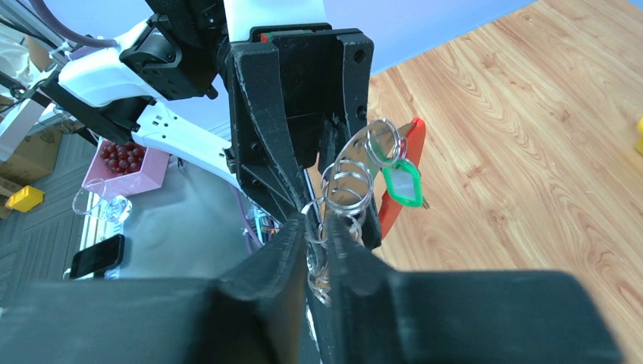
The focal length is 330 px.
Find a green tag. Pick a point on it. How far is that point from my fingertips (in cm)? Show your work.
Where the fingertips would meet: pixel (305, 219), depth ≈ 14.9 cm
Green tag: pixel (403, 177), depth ≈ 16.4 cm
Forward = object depth - fingertip depth = 16.4 - 14.9 = 1.5 cm
Right of the fingertips ≈ 4.9 cm
Down from the fingertips ≈ -1.9 cm
Total distance = sqrt(forward^2 + right^2 + down^2) = sqrt(1.5^2 + 4.9^2 + (-1.9)^2) = 5.5 cm
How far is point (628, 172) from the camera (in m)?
0.486
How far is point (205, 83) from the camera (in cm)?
28.5
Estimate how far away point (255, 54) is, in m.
0.154
